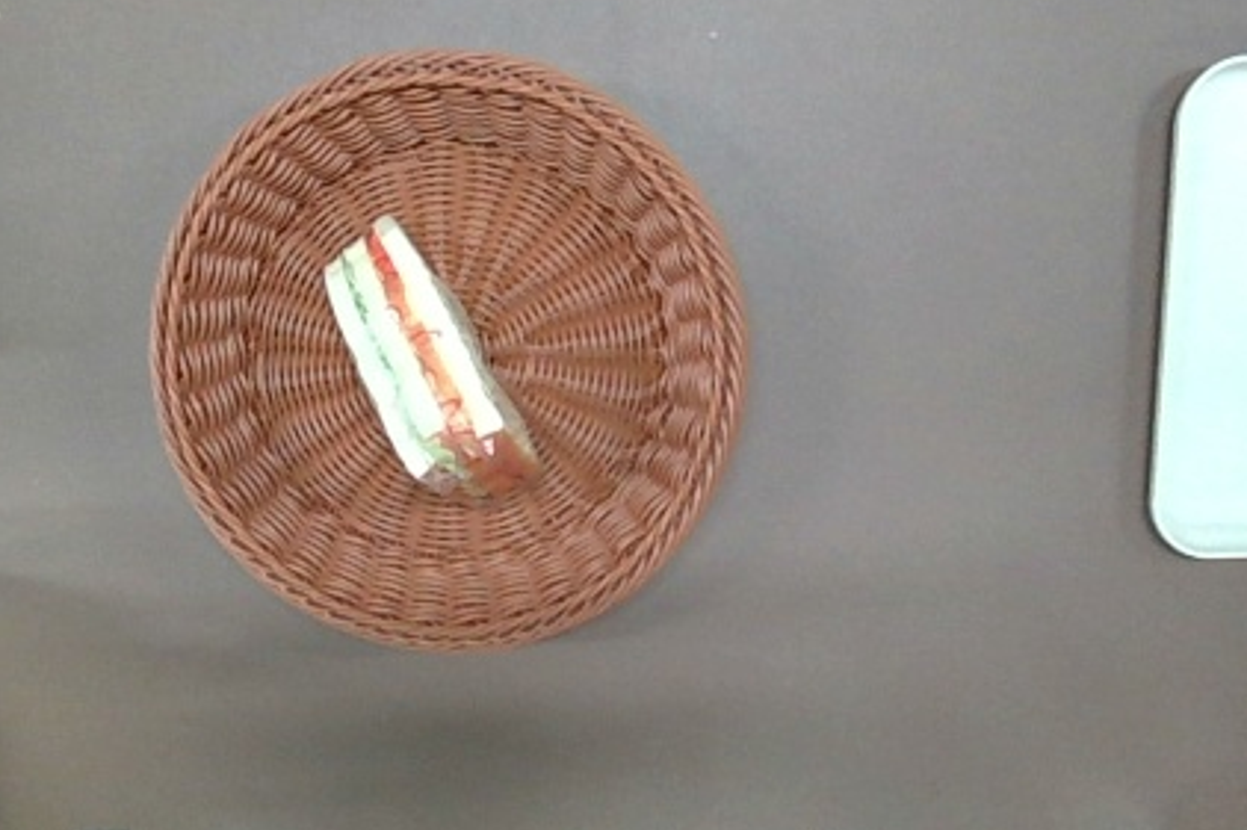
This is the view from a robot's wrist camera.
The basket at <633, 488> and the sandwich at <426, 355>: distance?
Around 14.3 centimetres.
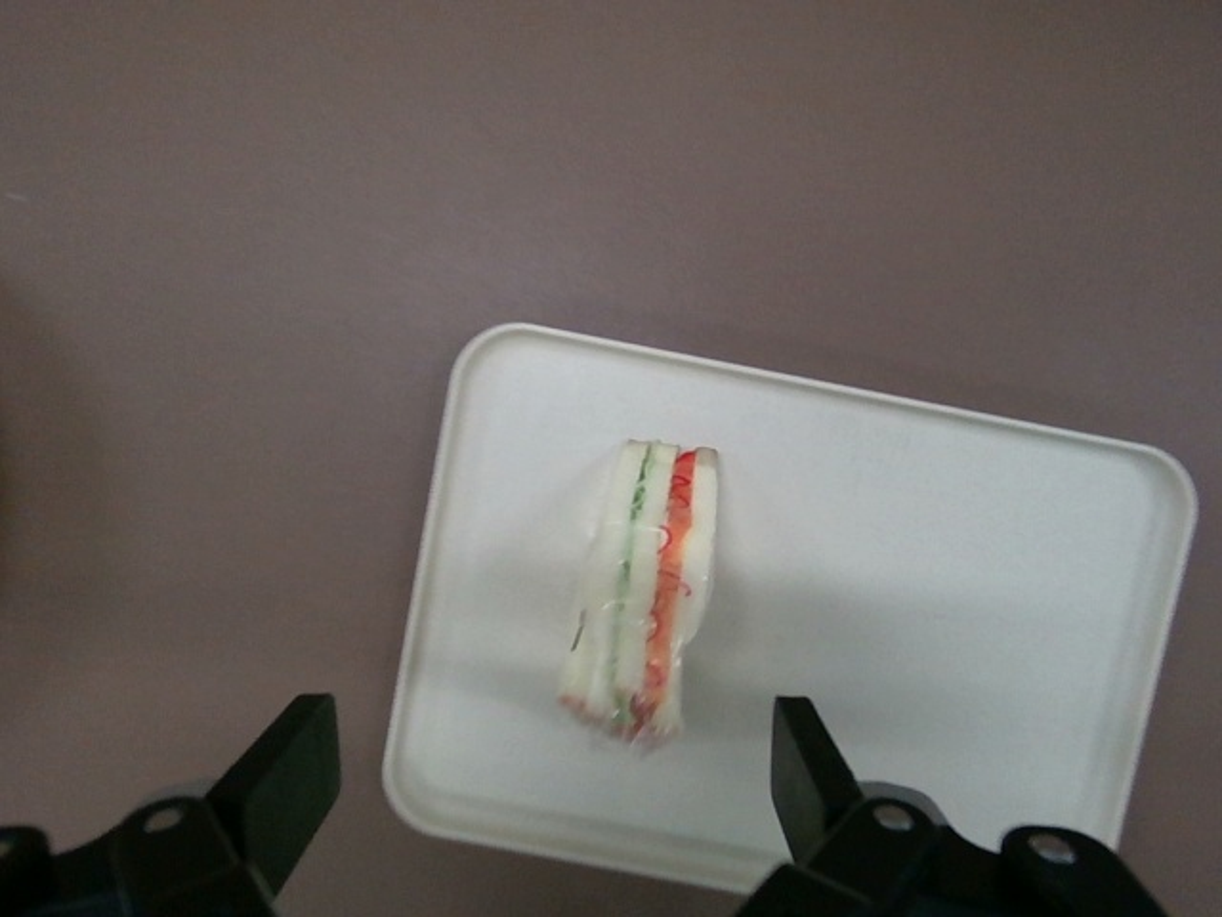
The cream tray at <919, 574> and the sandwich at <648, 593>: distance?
Around 15.8 centimetres.
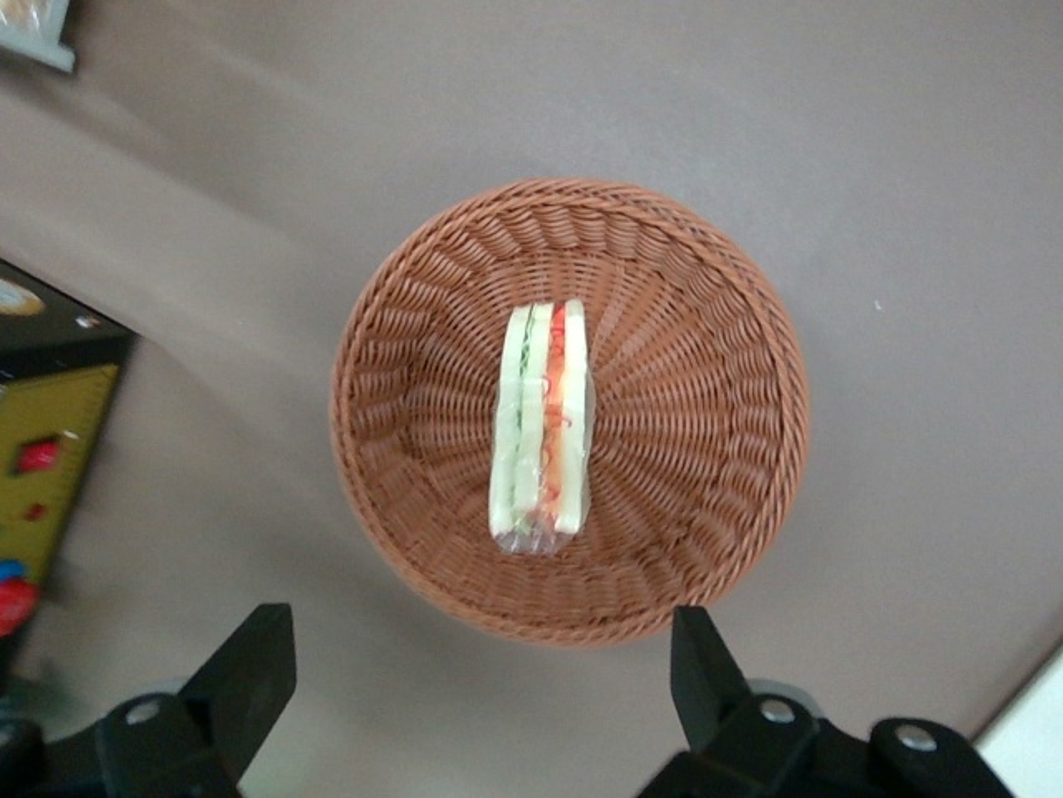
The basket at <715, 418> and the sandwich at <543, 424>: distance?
Around 13.4 centimetres.
